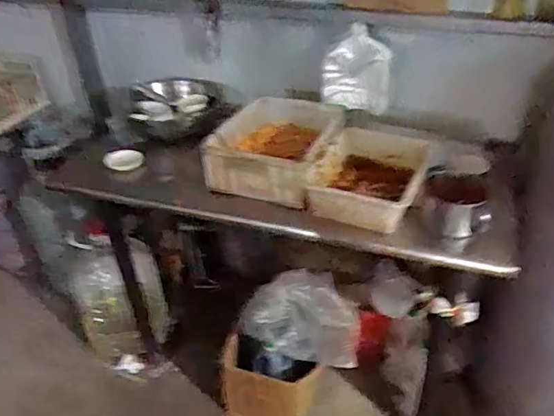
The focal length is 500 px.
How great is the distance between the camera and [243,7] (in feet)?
4.28

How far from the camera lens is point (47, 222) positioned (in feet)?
5.30

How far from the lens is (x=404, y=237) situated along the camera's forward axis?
3.401 feet

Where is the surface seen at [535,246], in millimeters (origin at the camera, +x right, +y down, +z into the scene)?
(635, 93, 1191)

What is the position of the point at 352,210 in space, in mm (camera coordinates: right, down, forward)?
(158, 5, 1022)

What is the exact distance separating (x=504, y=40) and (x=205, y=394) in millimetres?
1253

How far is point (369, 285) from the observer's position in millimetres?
1366

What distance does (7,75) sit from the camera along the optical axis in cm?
170.8

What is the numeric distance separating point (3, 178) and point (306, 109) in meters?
1.09

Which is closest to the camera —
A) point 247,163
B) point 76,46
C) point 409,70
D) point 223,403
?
point 247,163

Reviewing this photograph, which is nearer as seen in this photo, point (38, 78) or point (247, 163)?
point (247, 163)

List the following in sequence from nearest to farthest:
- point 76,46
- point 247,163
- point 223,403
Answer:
point 247,163, point 223,403, point 76,46

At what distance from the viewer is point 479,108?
124.3cm

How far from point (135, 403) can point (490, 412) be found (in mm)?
1010

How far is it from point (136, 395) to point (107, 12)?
1.18 metres

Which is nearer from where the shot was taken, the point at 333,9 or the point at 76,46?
the point at 333,9

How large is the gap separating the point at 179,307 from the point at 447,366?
2.752 ft

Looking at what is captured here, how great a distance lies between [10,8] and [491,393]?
177.3cm

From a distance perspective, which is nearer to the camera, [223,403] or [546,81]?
[546,81]

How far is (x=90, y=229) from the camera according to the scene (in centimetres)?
147.1

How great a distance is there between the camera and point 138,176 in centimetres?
126.4

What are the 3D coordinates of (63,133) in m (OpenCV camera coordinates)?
(-0.715, -0.249, 1.689)

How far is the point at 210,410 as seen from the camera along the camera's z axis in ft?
4.73
